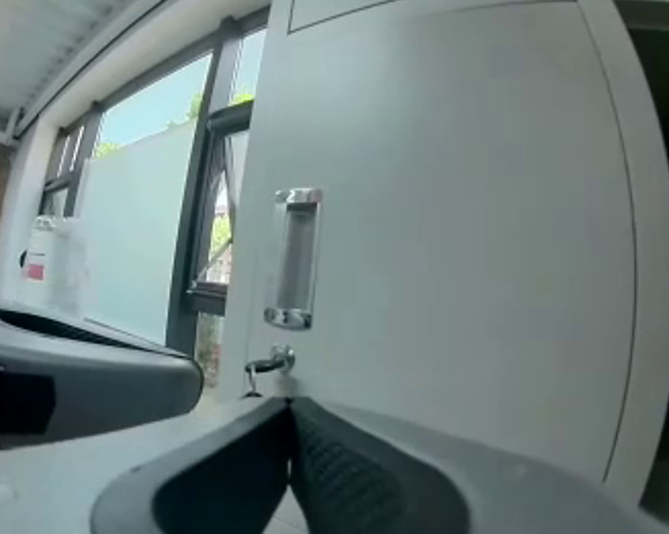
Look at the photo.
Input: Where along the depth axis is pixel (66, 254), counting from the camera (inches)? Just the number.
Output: 35.3
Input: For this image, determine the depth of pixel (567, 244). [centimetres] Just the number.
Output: 16.3
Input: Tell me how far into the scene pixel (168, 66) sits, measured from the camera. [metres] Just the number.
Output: 1.679
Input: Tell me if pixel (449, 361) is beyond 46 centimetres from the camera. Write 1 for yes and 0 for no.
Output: 0
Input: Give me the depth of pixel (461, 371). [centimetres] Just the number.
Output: 18.1
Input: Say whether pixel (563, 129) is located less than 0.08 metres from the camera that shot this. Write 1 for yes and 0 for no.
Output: 0
